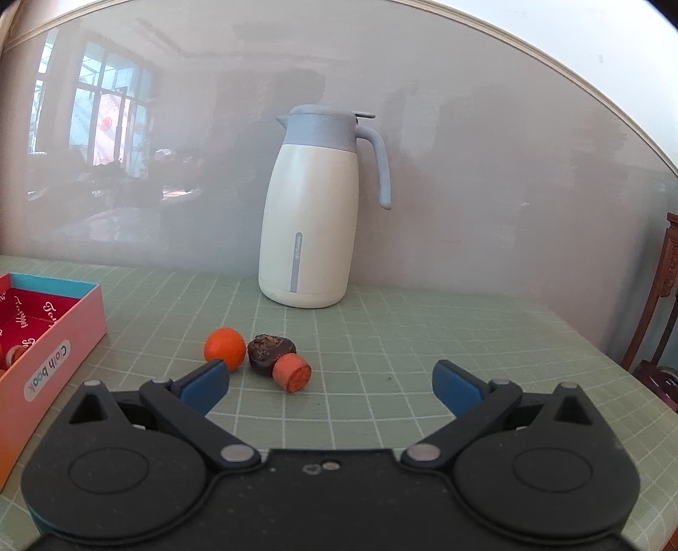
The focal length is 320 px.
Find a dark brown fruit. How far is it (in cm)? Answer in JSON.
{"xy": [265, 349], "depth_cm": 27.7}
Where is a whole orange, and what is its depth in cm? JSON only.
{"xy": [224, 345], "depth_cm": 26.0}
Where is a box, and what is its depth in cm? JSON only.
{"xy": [71, 316], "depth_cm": 21.0}
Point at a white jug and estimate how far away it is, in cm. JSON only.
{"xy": [312, 199], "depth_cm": 37.4}
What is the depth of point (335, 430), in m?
0.227
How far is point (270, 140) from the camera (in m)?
0.455
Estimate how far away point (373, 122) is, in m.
0.456
